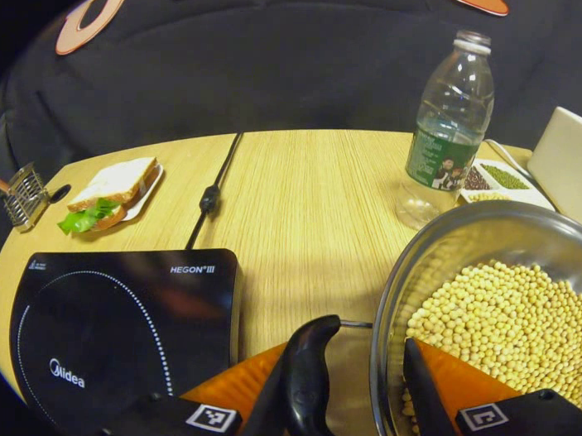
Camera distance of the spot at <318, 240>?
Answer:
About 0.256 meters
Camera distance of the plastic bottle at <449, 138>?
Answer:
About 0.181 meters
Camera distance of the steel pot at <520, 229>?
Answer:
About 0.160 meters
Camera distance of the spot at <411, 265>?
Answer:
About 0.134 meters
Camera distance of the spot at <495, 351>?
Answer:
About 0.128 meters
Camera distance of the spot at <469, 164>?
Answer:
About 0.196 meters
